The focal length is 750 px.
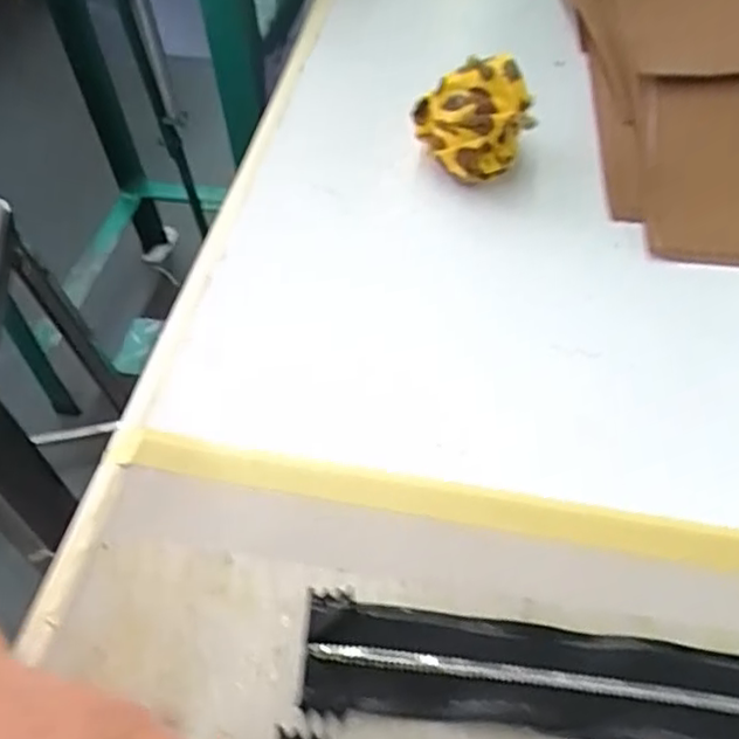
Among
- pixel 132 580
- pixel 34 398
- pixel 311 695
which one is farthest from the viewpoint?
pixel 34 398

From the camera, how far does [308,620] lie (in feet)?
0.79

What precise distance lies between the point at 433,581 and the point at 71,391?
107.3 cm

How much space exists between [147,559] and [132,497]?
26mm

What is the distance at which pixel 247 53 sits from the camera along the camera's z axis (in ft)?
2.39

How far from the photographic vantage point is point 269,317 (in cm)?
51.9

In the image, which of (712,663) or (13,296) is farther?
(13,296)

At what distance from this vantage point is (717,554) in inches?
9.92

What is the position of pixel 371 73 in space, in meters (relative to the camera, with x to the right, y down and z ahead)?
(0.001, -0.224, 0.570)

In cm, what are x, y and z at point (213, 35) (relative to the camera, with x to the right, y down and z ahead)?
(-14.5, -31.0, 70.1)

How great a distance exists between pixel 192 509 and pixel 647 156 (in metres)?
0.28

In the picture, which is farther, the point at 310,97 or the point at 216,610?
the point at 310,97

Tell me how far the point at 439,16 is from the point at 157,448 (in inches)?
16.88

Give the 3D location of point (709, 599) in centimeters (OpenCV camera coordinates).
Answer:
(11.0, 7.4, 24.4)

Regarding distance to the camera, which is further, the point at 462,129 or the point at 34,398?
the point at 34,398

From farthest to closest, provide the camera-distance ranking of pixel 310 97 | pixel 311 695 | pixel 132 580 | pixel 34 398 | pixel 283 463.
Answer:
pixel 34 398 > pixel 310 97 > pixel 283 463 > pixel 132 580 > pixel 311 695

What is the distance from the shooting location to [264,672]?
233 mm

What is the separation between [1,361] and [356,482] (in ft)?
3.39

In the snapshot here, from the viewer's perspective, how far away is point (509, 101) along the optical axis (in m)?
0.36

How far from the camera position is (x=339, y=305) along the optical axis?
1.642ft

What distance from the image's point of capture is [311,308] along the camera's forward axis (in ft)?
1.70

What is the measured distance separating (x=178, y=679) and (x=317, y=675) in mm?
44

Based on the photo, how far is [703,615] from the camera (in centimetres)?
24.2
